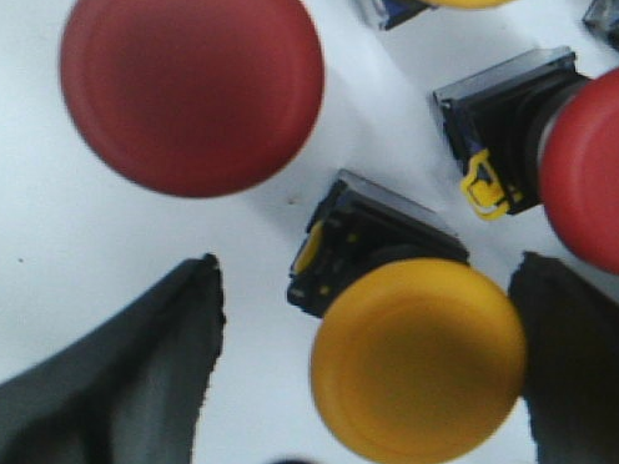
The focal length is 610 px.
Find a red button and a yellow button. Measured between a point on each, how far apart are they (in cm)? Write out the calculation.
Red button: pixel (192, 66), depth ≈ 8.9 cm
Yellow button: pixel (419, 359), depth ≈ 10.3 cm
Offset in the image plane ≈ 5.8 cm
Depth offset = 10.3 - 8.9 = 1.4 cm
Total distance = √(offset in the image plane² + depth offset²) = √(5.8² + 1.4²) = 6.0 cm
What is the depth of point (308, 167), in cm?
17.1
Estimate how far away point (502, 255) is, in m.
0.185
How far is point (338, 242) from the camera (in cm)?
14.0
